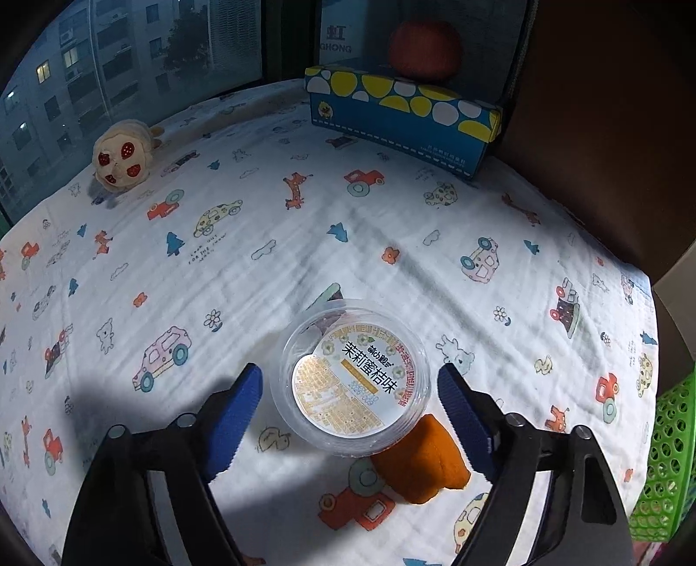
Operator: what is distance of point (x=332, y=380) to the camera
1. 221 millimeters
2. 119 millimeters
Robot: 2
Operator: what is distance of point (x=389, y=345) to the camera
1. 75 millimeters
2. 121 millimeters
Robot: 2
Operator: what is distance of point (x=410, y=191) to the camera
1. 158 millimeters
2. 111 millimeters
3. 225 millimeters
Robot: 3
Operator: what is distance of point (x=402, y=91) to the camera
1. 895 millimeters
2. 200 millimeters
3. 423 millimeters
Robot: 2
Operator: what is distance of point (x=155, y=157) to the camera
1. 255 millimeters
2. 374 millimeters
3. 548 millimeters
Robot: 1
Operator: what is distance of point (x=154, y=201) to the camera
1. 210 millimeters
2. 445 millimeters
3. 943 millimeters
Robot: 1
